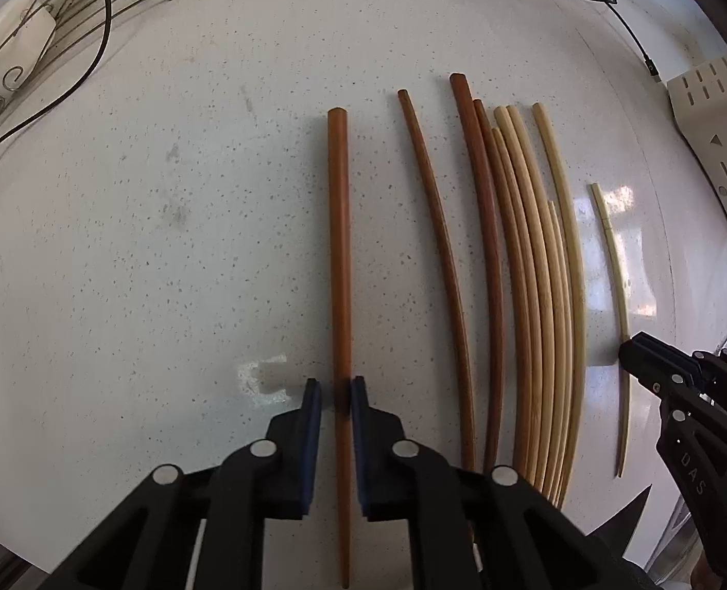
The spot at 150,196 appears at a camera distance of 12 centimetres.
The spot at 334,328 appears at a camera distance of 13 centimetres.
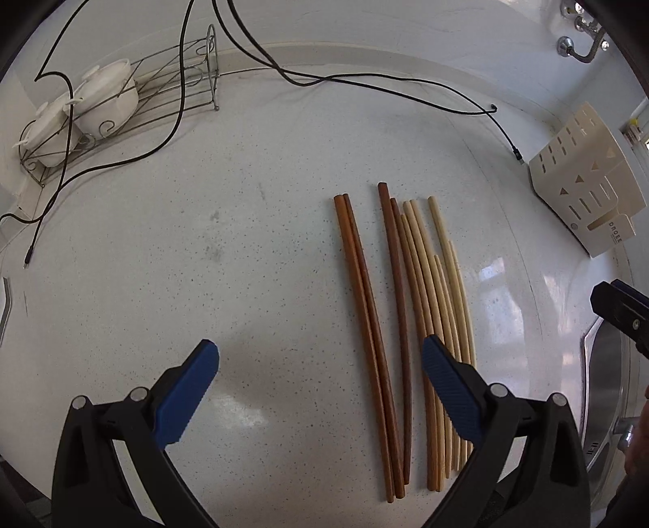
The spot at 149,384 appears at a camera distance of 14 centimetres.
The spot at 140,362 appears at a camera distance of 14 centimetres.
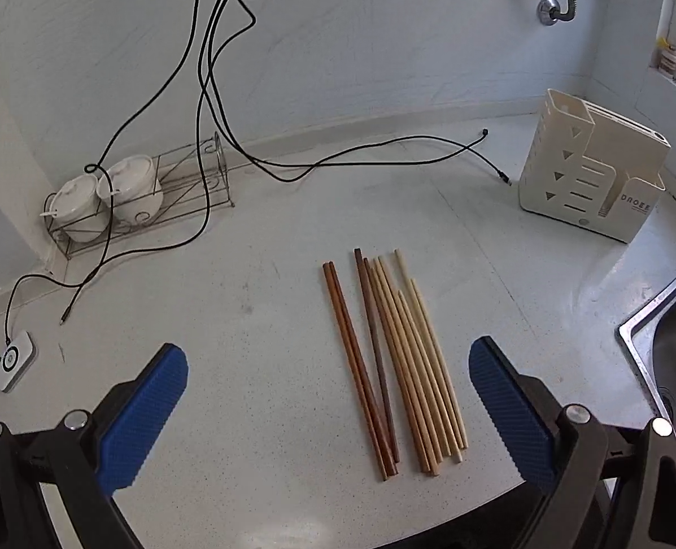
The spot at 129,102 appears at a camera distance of 40 centimetres.
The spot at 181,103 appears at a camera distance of 44 centimetres.
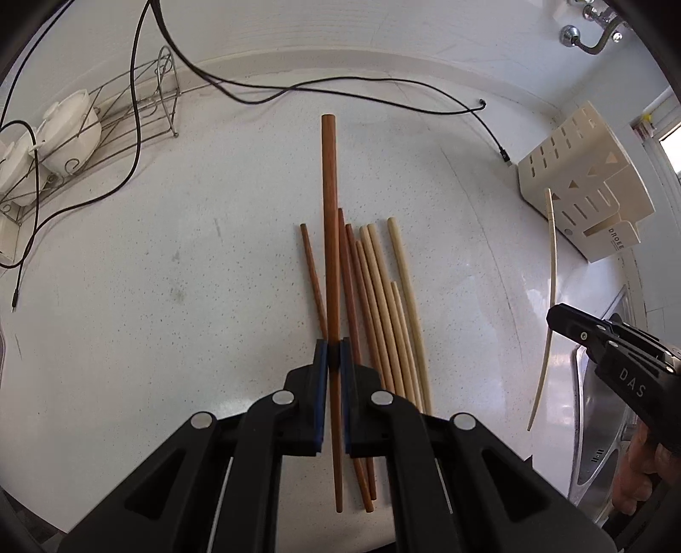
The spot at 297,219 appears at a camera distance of 21 centimetres.
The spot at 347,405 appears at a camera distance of 8 centimetres.
